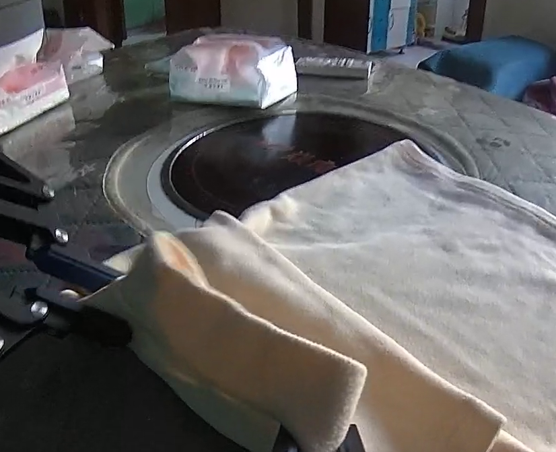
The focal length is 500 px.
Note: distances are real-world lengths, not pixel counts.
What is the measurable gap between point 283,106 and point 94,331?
381 millimetres

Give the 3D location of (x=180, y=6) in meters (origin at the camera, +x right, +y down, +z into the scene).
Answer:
(-0.599, -1.356, 2.823)

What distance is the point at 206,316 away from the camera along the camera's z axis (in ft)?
0.546

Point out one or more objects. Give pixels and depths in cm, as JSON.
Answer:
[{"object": "black induction hob", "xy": [250, 166], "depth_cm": 42.5}, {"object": "remote", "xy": [334, 65], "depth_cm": 63.3}]

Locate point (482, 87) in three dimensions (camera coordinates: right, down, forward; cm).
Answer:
(53.6, -38.9, 123.6)

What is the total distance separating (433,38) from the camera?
13.168 feet

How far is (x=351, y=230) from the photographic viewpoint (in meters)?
0.333

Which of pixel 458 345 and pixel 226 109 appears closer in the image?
pixel 458 345

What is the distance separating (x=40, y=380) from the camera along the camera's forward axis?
0.755 feet

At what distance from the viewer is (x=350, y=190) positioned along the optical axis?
37.6 cm

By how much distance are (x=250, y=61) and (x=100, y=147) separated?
0.174 meters

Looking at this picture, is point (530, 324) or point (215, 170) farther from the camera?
point (215, 170)

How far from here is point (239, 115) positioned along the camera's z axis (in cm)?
52.4

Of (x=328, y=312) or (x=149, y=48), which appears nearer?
(x=328, y=312)

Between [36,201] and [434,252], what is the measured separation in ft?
0.770

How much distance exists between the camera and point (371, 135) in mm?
476

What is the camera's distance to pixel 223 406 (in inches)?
6.56

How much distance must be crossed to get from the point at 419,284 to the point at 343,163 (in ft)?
0.573
